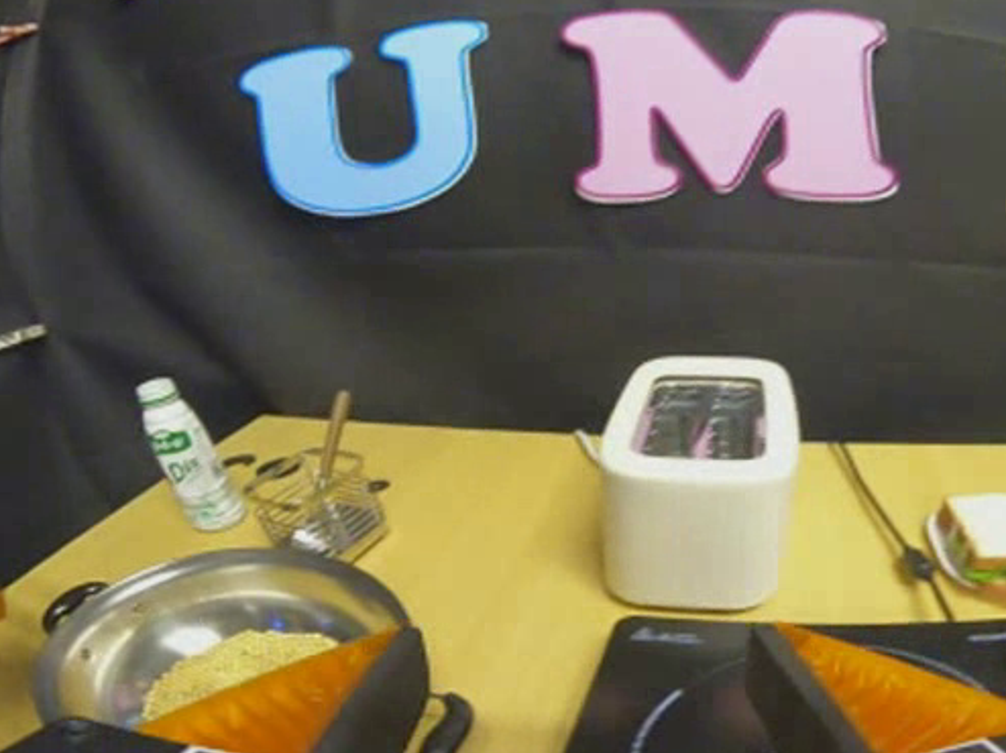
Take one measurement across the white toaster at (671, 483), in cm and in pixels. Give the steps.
Physical span ≈ 10.9 cm
Edge pixels: (601, 483), (793, 483)
Span in the image = 793 - 601 = 192 px
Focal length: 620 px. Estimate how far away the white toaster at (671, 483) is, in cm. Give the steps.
Distance = focal length × physical span / span in the image = 620 × 10.9 / 192 = 35.2 cm
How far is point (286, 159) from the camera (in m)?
0.65
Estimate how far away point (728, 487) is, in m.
0.33
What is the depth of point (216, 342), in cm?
77.2
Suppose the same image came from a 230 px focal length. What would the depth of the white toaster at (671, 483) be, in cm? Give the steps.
Distance = focal length × physical span / span in the image = 230 × 10.9 / 192 = 13.1 cm
